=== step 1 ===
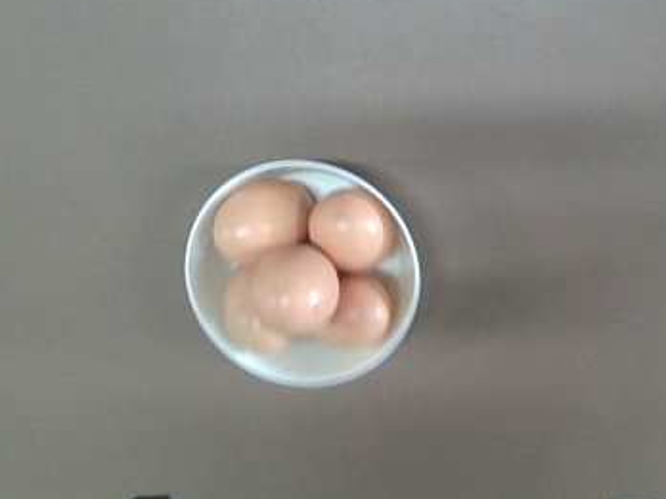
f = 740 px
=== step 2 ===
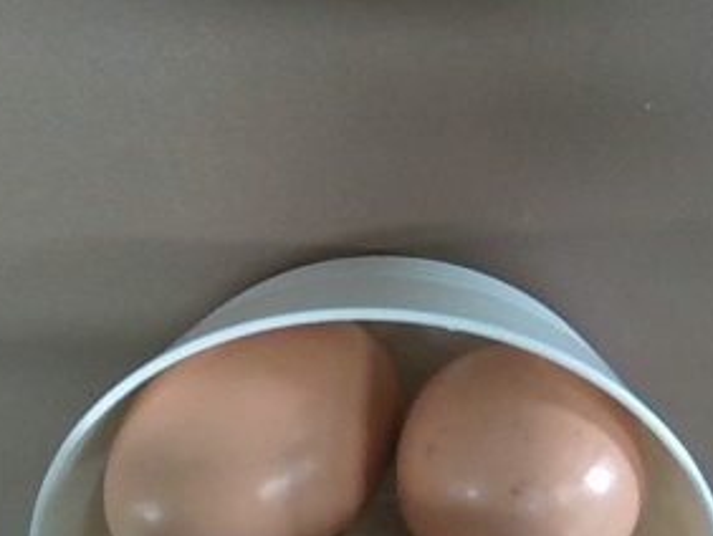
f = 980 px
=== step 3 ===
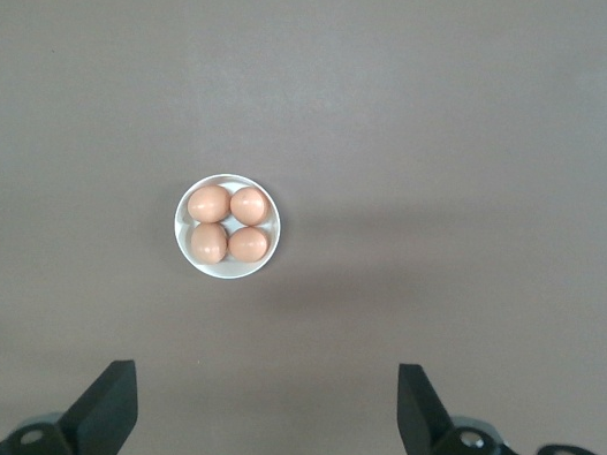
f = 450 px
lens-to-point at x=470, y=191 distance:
53.9 centimetres.
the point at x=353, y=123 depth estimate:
52.6 centimetres.
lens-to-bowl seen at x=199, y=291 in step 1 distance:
40.3 centimetres.
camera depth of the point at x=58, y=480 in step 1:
49.7 centimetres.
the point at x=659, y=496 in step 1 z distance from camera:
43.7 centimetres.
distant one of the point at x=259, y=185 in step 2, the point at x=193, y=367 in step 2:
The point at x=259, y=185 in step 2.
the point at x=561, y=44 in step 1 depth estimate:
37.4 centimetres.
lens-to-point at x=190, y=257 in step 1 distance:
39.7 centimetres.
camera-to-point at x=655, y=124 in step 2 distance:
17.2 centimetres.
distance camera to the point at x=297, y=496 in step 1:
47.5 centimetres.
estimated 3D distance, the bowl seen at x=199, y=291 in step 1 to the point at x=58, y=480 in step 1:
18.6 centimetres.
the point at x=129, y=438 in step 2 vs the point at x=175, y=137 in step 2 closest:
The point at x=129, y=438 in step 2.
